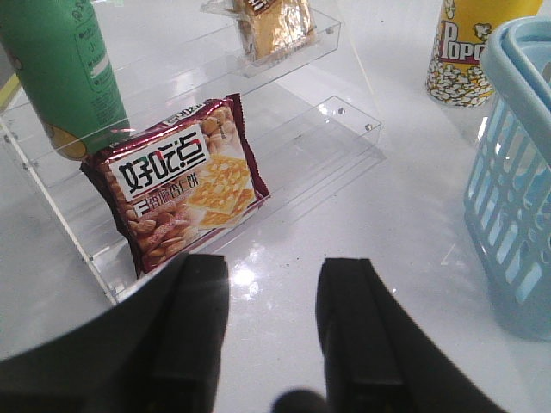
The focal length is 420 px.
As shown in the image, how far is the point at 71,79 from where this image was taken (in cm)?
30.7

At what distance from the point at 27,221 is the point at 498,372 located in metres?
0.46

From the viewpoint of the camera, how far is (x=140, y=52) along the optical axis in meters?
0.69

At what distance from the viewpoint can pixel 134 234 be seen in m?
0.35

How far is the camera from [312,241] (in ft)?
1.40

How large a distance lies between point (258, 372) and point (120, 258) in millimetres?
172

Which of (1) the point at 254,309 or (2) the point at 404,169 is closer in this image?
(1) the point at 254,309

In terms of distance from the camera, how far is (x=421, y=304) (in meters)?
0.38

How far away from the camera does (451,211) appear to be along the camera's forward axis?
1.482ft

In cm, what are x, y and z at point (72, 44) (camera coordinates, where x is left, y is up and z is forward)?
(14.0, 9.8, 29.2)

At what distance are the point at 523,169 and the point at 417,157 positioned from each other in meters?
0.20

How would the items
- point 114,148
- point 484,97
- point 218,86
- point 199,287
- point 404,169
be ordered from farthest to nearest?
1. point 484,97
2. point 404,169
3. point 218,86
4. point 114,148
5. point 199,287

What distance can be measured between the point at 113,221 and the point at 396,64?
47.2 centimetres

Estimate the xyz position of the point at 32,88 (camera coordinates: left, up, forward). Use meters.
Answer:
(0.176, 0.072, 0.308)

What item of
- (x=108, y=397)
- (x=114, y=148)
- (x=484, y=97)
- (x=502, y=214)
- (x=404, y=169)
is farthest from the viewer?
(x=484, y=97)

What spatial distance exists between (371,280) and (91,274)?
36.0 cm

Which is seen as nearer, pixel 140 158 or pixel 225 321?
pixel 225 321

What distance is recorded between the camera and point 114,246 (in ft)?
1.37

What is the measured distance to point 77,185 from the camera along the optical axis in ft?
1.58

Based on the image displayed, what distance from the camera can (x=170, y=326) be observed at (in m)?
0.08

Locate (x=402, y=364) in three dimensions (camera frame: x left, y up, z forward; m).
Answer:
(-0.022, -0.031, 0.074)

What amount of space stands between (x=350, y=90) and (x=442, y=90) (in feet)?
0.40

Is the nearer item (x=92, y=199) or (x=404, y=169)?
(x=92, y=199)
